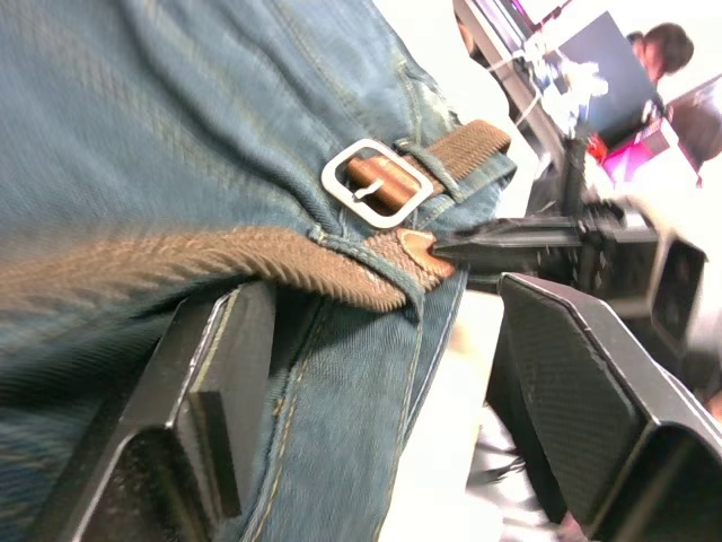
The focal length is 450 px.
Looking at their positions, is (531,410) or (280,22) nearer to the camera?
(531,410)

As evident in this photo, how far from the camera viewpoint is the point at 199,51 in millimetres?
163

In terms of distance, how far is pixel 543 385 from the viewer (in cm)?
8.0

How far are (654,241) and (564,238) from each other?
0.117 feet

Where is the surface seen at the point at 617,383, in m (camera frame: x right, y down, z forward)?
(0.036, 0.016, 0.061)

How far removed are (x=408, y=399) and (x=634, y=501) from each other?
0.280ft

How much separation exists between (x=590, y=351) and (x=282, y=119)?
0.151 metres

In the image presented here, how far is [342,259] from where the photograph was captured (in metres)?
0.141

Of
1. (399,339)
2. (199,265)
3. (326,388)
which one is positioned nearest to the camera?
(199,265)

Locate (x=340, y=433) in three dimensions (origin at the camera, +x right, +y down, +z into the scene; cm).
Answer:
(-0.5, 4.2, 11.6)

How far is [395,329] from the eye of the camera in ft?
0.494

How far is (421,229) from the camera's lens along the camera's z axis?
0.194 meters

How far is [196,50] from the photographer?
0.162 metres

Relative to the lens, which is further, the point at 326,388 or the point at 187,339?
the point at 326,388

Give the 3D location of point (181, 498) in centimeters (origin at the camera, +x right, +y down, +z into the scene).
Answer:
(-2.5, 3.2, 6.1)

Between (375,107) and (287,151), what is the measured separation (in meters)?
0.094

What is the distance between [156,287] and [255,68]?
145 mm

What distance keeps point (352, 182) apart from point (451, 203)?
0.056m

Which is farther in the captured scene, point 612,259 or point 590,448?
point 612,259

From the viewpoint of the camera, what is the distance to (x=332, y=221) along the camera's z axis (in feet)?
0.520

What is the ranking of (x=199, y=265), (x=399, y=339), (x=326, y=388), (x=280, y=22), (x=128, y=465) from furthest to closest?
(x=280, y=22)
(x=399, y=339)
(x=326, y=388)
(x=199, y=265)
(x=128, y=465)

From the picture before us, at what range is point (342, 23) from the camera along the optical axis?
291 mm

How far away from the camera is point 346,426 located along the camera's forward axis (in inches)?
4.65
